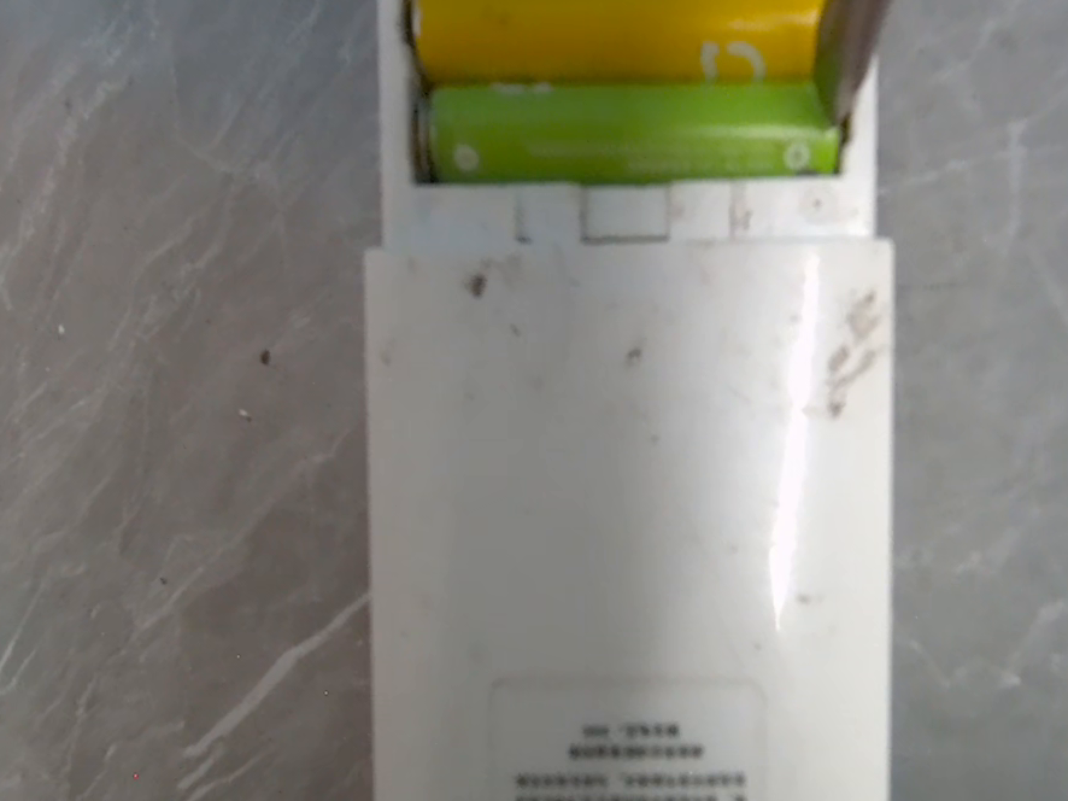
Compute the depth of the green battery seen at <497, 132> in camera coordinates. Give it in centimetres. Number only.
8.4

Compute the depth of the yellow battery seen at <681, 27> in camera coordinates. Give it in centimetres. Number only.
8.2

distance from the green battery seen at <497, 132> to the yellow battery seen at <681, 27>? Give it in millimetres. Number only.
21

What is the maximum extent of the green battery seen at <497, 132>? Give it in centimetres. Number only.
4.3

